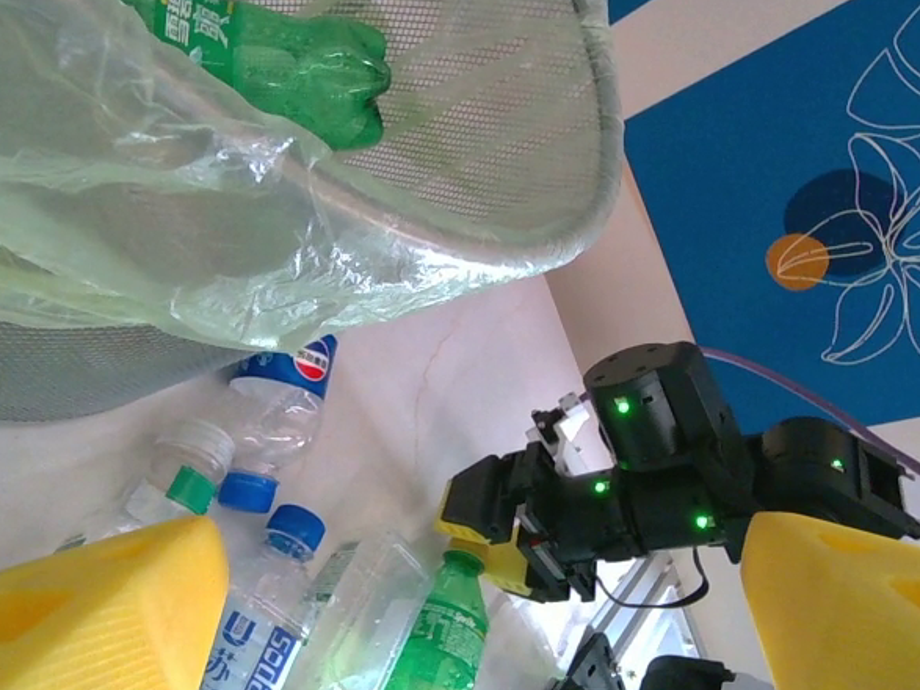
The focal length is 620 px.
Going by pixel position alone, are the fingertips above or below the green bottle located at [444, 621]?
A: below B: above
B: above

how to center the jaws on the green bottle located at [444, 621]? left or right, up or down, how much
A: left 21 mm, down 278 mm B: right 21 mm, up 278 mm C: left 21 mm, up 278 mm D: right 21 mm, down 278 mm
A: left 21 mm, down 278 mm

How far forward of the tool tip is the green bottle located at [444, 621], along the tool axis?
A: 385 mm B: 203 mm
B: 203 mm

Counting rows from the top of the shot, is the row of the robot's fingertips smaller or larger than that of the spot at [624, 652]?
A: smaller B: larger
A: smaller

